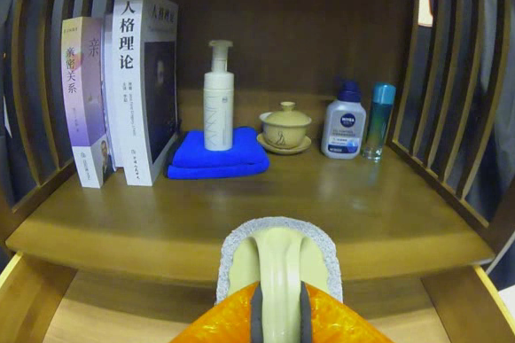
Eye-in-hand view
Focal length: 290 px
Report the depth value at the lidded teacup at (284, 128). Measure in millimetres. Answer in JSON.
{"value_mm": 415}

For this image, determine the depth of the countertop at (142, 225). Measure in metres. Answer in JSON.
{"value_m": 0.260}

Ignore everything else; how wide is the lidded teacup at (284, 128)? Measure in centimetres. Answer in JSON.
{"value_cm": 6.9}

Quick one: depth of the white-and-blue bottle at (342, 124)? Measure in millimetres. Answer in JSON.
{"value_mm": 420}

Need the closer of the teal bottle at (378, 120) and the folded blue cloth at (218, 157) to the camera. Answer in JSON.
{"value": "folded blue cloth"}

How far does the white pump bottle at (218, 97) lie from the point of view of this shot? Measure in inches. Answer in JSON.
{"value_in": 14.7}

